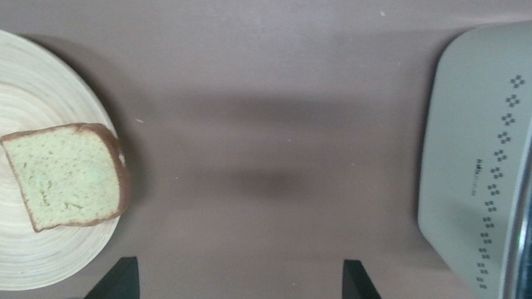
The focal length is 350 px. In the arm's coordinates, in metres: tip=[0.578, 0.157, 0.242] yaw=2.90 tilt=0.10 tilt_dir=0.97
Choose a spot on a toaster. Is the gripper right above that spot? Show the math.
Toaster: pixel (479, 194)
Spot straight below the gripper: (263, 148)
Error right in the picture ≈ 0.177 m
Error up in the picture ≈ -0.006 m
Picture right, in the arm's axes = (cos(yaw), sin(yaw)) = (cos(2.90), sin(2.90)) = (-0.971, 0.239)
Picture up, in the arm's axes = (-sin(yaw), cos(yaw)) = (-0.239, -0.971)
Move = error right × picture right + error up × picture up = 0.177 × (-0.971, 0.239) + (-0.006) × (-0.239, -0.971) = (-0.170, 0.048) m
New position = tip + move = (0.578, 0.157) + (-0.170, 0.048) = (0.408, 0.205) m
Length of the move = √((-0.170)² + 0.048²) = 0.177 m
Lined up (within 0.02 m)? 0.177 ≥ 0.02, so no
